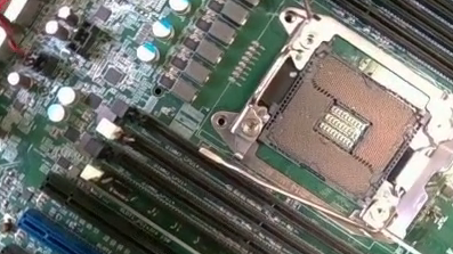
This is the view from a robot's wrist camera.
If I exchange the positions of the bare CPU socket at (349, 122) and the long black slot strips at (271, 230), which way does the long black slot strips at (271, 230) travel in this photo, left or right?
Right.

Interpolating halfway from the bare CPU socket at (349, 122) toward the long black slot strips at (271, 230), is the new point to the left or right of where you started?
Left.

